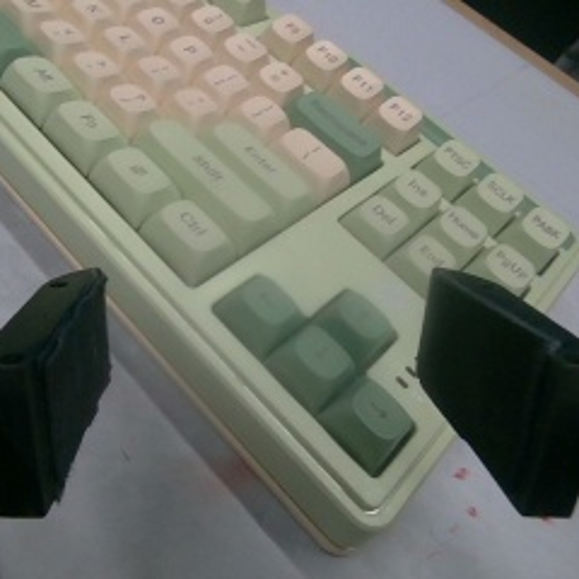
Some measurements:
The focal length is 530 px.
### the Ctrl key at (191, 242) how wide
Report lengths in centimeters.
I'd say 2.1 centimeters.

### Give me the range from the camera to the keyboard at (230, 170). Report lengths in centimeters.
About 15.8 centimeters from the camera.

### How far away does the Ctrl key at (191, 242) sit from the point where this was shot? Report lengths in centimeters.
13.9 centimeters.

